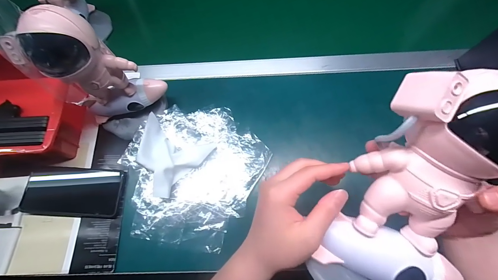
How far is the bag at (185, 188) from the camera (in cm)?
40.1
